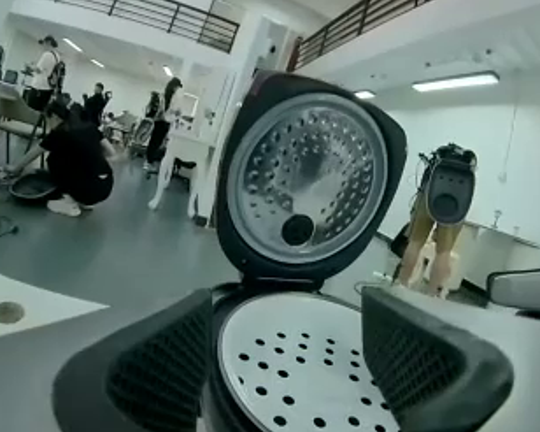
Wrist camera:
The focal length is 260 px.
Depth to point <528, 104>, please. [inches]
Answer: Close to 75.3 inches.
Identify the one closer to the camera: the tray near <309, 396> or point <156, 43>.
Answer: Closer: the tray near <309, 396>
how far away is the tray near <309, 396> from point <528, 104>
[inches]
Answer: They're about 135.8 inches apart.
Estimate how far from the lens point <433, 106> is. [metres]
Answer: I'd estimate 3.069 metres.
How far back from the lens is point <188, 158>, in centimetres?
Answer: Somewhere near 253.6 centimetres.
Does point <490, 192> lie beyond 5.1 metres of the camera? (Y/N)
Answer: N
